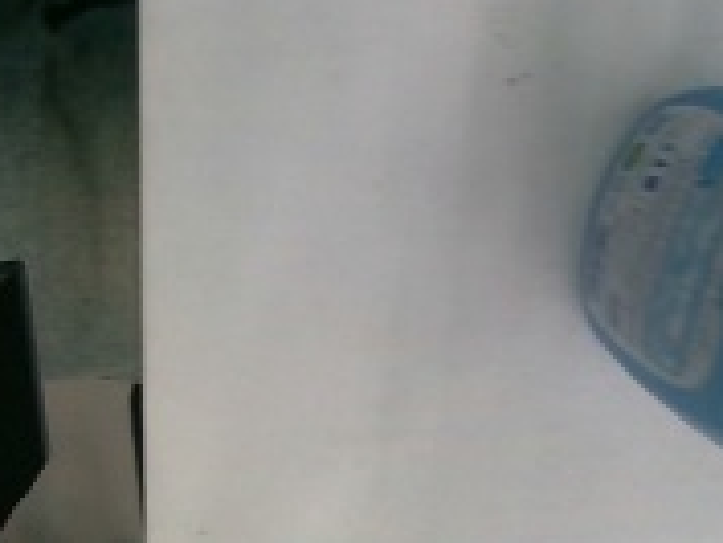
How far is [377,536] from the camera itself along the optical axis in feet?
1.04

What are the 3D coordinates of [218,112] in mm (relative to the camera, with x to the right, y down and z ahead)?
(-47, -52, 291)

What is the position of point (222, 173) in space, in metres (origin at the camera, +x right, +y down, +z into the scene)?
(-0.046, -0.033, 0.295)

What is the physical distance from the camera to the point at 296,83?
0.29 m

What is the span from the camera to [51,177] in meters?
0.38

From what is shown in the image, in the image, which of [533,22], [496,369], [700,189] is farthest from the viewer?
[496,369]

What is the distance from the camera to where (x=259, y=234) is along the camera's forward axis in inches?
11.74

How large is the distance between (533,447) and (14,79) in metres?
0.27

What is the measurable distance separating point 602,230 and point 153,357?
0.15 m

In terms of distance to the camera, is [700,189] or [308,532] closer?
[700,189]

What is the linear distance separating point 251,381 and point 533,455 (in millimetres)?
102

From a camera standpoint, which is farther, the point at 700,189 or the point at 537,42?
the point at 537,42

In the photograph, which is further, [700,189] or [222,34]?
[222,34]

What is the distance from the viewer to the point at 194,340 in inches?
12.00

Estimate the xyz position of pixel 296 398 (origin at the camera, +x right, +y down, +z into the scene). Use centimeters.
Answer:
(-2.2, 4.3, 30.8)

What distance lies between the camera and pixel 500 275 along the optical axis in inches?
11.82

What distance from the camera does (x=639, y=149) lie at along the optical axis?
0.27 metres

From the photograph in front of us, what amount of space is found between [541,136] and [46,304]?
225 mm

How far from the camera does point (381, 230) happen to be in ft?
0.98

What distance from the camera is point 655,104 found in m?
0.29

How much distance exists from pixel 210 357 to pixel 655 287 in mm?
153

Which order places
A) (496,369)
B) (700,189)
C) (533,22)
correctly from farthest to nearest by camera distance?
(496,369)
(533,22)
(700,189)

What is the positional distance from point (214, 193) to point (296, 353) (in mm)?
61
